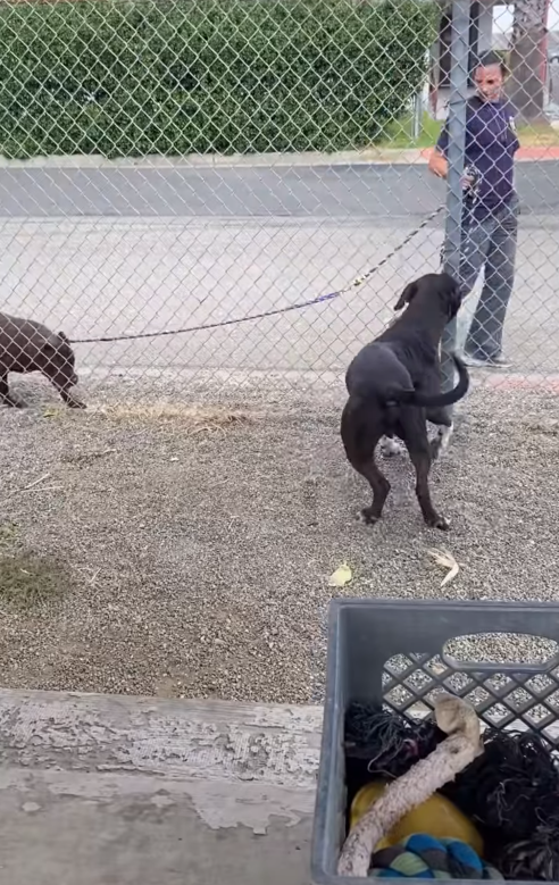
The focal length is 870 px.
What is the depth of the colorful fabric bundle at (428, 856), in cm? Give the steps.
Opposite edges: (369, 871), (502, 875)
Physical span: about 20.9 cm
Apparent span = sqrt((502 - 369)^2 + (875 - 871)^2) = 133 px
Depth = focal length * physical span / apparent span = 870 * 20.9 / 133 = 136.7 cm
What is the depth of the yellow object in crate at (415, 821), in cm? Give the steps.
Opposite edges: (348, 824), (479, 833)
Physical span: about 23.1 cm
Apparent span = sqrt((479 - 348)^2 + (833 - 824)^2) = 131 px
Depth = focal length * physical span / apparent span = 870 * 23.1 / 131 = 153.4 cm
